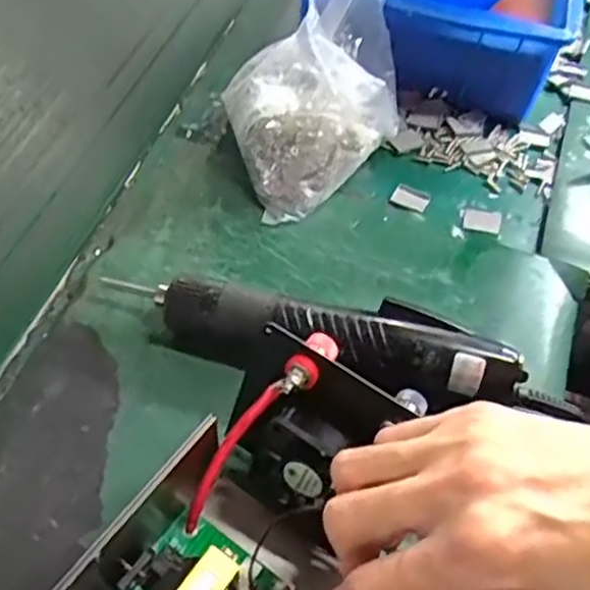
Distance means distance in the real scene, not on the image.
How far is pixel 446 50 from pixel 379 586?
0.385m

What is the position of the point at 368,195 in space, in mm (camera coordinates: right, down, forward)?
(51, -69, 491)

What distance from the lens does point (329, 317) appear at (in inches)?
15.11

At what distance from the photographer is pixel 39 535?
338 millimetres

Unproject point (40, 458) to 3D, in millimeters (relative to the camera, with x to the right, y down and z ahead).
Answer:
(-131, 84, 360)

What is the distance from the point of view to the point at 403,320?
38.4cm

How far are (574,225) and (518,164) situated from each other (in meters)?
0.064

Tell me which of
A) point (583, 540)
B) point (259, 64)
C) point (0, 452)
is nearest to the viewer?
point (583, 540)

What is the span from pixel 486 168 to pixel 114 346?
28.8 centimetres

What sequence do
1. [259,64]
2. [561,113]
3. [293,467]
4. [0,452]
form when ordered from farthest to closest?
[561,113] → [259,64] → [0,452] → [293,467]

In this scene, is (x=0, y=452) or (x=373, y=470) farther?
(x=0, y=452)

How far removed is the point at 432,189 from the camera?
499mm

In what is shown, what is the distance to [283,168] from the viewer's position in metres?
0.453

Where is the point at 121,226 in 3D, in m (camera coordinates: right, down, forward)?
(-0.110, -0.043, 0.449)

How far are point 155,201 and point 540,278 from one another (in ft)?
0.831

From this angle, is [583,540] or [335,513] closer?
[583,540]

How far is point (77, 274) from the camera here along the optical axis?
432 millimetres

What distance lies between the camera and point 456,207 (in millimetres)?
492

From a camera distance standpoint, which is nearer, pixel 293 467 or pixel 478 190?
pixel 293 467

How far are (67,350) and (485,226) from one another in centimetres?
27.9

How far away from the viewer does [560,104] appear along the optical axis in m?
0.550

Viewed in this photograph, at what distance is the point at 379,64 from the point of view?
49.2 cm

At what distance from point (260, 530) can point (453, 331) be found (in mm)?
145
